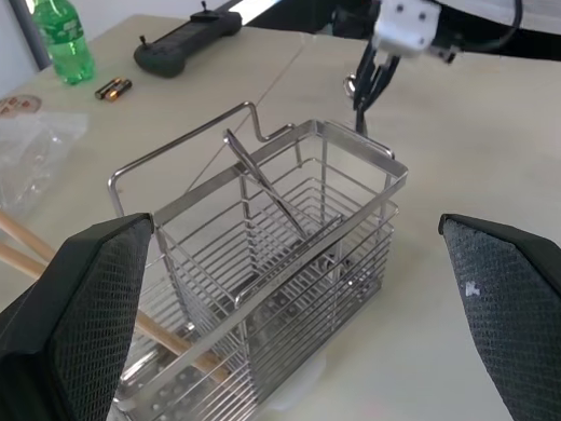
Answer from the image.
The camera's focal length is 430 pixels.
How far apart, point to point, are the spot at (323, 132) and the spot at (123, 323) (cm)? Around 23.4 centimetres.
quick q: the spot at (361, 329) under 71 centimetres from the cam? Yes
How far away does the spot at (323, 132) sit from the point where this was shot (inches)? Approximately 11.6 inches.
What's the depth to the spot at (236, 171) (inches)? 10.4 inches from the camera.
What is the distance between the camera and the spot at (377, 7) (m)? That's 0.359 metres.
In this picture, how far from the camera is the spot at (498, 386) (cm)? The depth is 8.4 centimetres.
